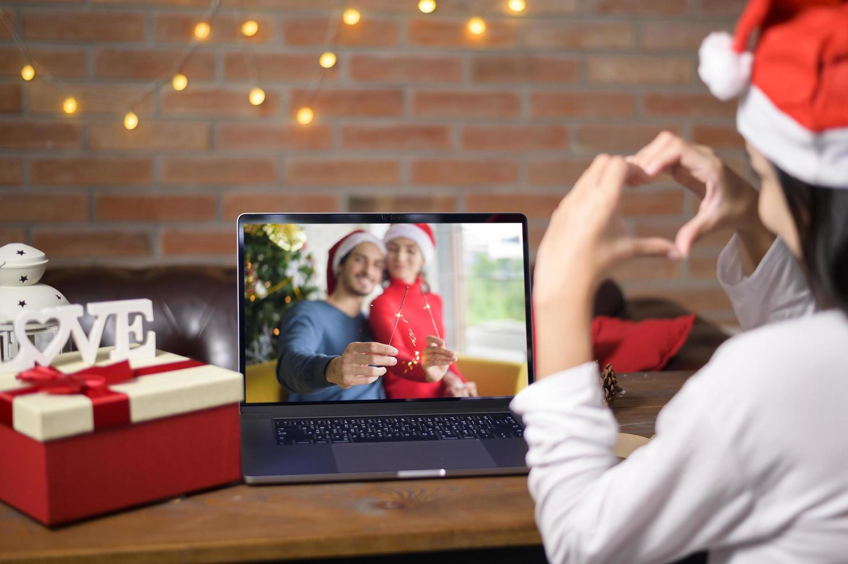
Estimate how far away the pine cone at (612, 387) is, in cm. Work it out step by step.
Endpoints: (611, 364), (608, 404)
Real size ≈ 6.4 cm
Size in the image = √((611 - 608)² + (404 - 364)²) = 40 px
Focal length ≈ 750 px
Distance from the camera = focal length × real size / size in the image = 750 × 6.4 / 40 = 120.0 cm
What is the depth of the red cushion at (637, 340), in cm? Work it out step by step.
Endpoints: (591, 331), (691, 330)
Real size ≈ 23.4 cm
Size in the image = √((691 - 591)² + (331 - 330)²) = 100 px
Distance from the camera = focal length × real size / size in the image = 750 × 23.4 / 100 = 175.5 cm
